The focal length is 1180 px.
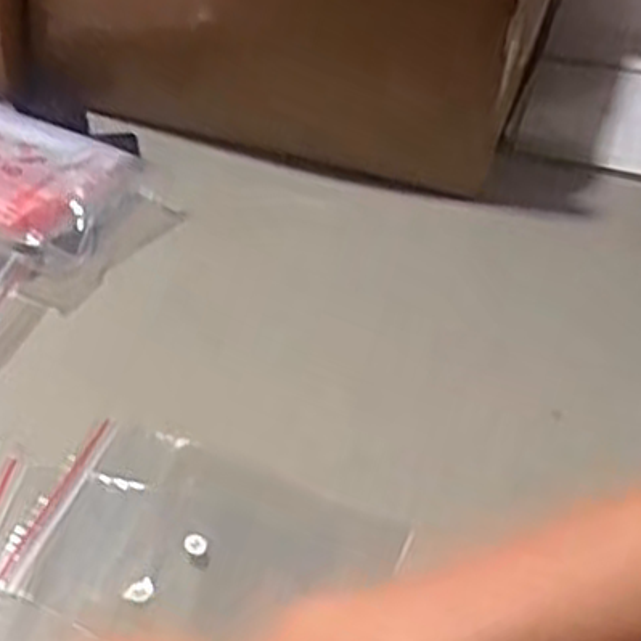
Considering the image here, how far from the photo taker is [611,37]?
0.915 metres

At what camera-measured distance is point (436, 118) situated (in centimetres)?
79.9

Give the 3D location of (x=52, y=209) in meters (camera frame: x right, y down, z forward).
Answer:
(-0.154, -0.063, 0.673)

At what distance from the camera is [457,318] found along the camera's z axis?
2.273 feet

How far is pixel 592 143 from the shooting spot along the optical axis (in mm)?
810

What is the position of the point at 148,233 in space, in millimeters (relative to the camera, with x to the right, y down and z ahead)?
(-103, -51, 707)

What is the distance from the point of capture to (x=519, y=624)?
0.368 metres

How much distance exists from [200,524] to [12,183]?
0.255 m

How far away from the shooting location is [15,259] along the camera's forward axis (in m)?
0.650

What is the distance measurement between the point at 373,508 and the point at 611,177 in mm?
322

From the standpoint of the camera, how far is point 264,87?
32.05 inches

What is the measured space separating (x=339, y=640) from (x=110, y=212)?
1.276 ft

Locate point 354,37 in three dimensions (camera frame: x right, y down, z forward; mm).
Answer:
(18, -172, 762)

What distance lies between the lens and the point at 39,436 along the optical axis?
1.926 ft

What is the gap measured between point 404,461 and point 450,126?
0.285 metres

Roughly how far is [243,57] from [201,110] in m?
0.062

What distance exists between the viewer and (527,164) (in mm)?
809
